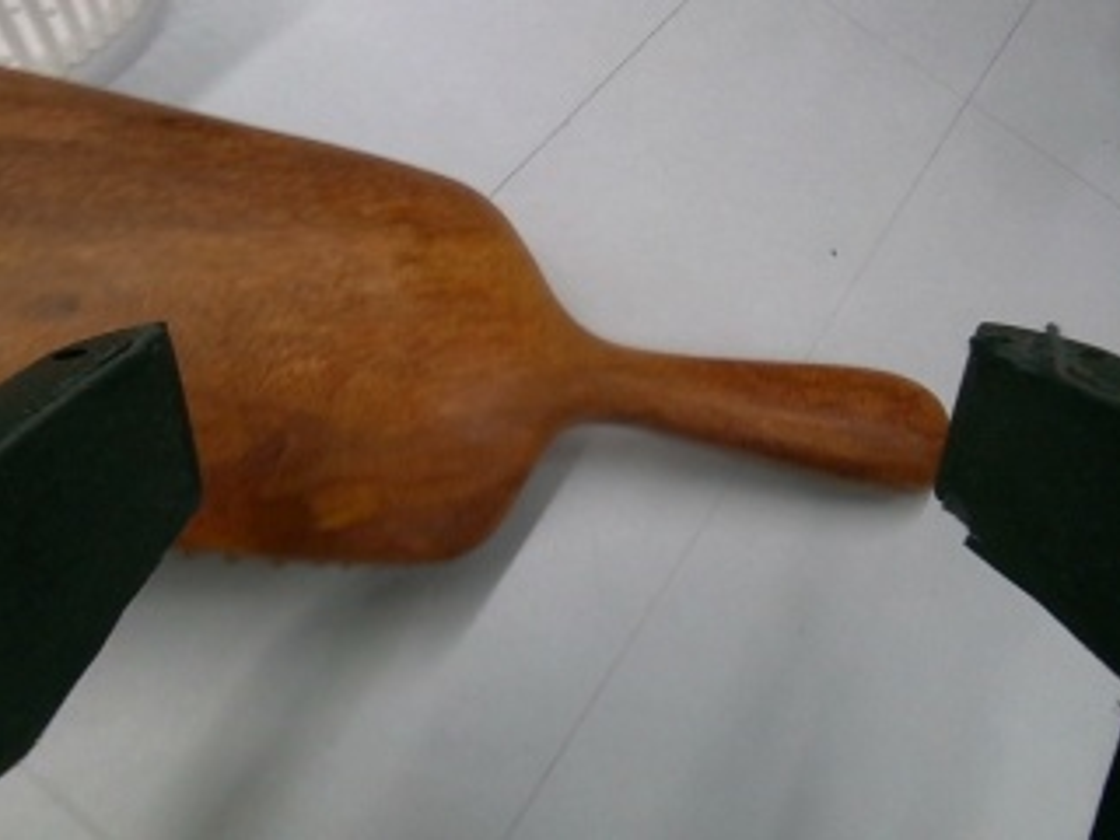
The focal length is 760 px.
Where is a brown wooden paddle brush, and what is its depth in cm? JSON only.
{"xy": [15, 215], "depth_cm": 11.8}
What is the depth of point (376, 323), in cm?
13.3
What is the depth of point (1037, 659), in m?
0.182
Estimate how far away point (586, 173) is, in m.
0.208
